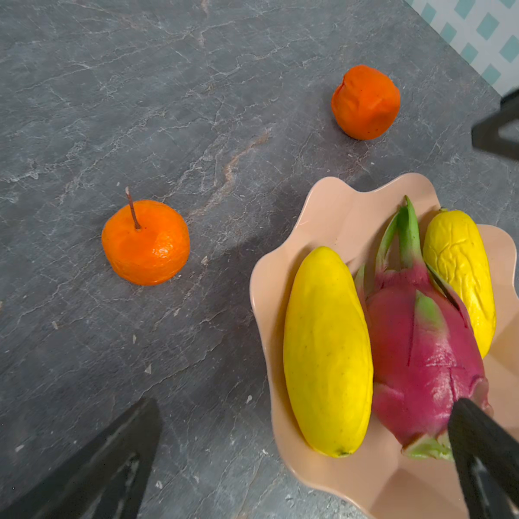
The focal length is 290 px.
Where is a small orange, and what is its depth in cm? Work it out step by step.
Location: (365, 98)
Opposite edges: (338, 88), (393, 121)
Size in the image = sqrt((393 - 338)**2 + (121 - 88)**2) = 64 px
True size ~ 7.4 cm
Distance = focal length * true size / size in the image = 290 * 7.4 / 64 = 33.5 cm
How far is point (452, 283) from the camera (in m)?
0.236
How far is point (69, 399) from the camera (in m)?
0.194
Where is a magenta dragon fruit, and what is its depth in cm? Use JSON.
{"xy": [428, 368], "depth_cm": 17.2}
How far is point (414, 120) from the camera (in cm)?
42.2
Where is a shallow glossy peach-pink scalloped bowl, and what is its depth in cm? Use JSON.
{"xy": [397, 487], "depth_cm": 18.9}
